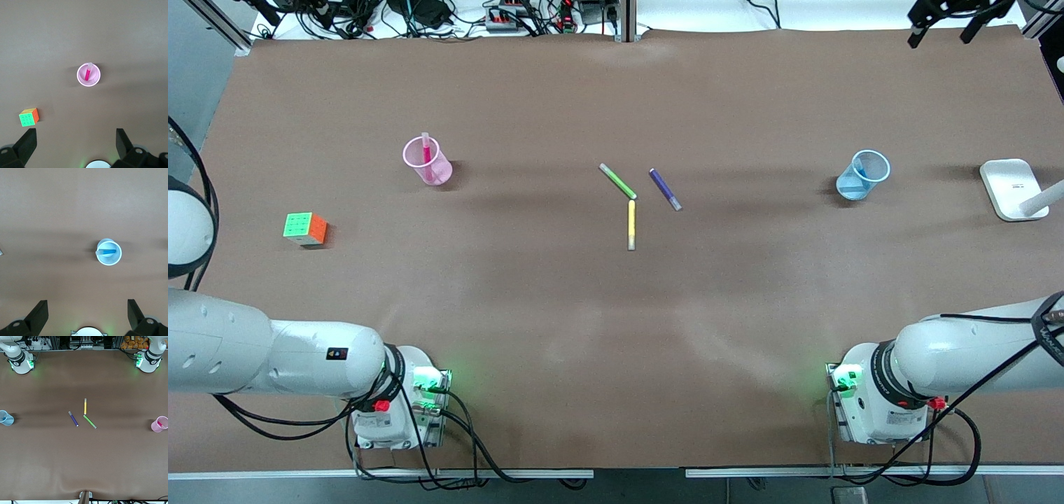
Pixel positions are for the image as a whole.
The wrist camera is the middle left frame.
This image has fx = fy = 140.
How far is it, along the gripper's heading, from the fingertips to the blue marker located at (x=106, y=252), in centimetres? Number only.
40.2
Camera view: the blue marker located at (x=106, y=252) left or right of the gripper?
right
